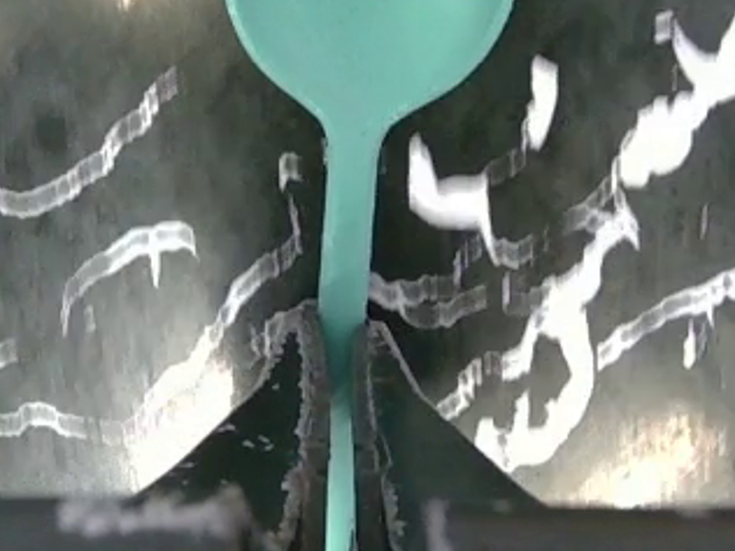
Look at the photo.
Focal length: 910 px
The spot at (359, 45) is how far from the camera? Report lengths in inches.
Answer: 5.1 inches
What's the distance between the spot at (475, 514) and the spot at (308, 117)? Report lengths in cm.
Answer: 11.5 centimetres
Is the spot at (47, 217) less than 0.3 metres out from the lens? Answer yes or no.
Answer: yes
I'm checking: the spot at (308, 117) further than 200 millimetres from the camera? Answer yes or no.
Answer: no
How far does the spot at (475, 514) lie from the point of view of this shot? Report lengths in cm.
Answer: 3.4 centimetres
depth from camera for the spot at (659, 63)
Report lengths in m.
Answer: 0.140 metres
